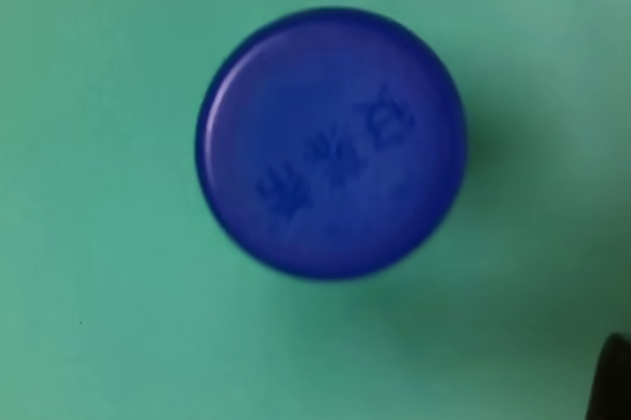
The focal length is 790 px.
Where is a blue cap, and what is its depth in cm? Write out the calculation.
Pixel: (333, 141)
Endpoints: (237, 49), (426, 238)
Span in pixels = sqrt((426 - 237)^2 + (238 - 49)^2) = 267 px
Real span: about 5.2 cm
Distance from the camera = focal length * real span / span in pixels = 790 * 5.2 / 267 = 15.4 cm
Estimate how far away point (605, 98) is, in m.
0.32
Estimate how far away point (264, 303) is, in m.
0.34
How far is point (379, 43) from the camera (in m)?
0.15
